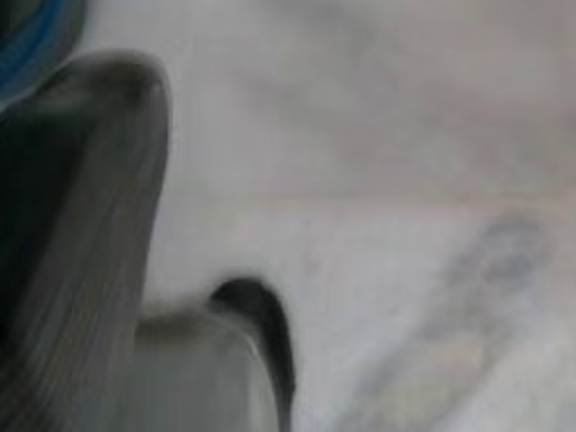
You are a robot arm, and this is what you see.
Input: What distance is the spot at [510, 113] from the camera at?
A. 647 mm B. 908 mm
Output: A. 647 mm
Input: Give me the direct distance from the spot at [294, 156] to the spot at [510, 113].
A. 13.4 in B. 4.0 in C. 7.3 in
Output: C. 7.3 in
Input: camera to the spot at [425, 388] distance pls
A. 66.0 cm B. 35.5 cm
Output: A. 66.0 cm
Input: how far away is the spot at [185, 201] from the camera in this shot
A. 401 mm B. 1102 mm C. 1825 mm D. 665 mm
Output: D. 665 mm
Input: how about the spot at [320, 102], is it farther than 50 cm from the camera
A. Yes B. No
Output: A. Yes
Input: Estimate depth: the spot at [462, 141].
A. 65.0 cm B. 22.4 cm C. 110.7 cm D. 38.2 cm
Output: A. 65.0 cm
